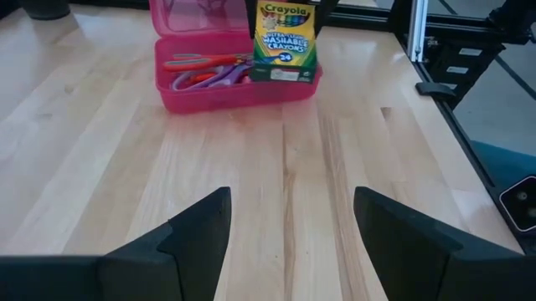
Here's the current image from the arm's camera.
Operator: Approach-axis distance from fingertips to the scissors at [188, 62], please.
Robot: 28.6 centimeters.
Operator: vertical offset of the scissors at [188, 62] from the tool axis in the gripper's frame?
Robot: Up by 4.6 centimeters.
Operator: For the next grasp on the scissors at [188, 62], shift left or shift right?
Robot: Left.
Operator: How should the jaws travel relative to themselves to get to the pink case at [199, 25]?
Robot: Left by 12.3 centimeters; up by 10.0 centimeters; forward by 37.1 centimeters.
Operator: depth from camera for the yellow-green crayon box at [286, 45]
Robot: 29.9 centimeters.
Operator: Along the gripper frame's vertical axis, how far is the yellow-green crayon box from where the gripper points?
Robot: Up by 6.5 centimeters.
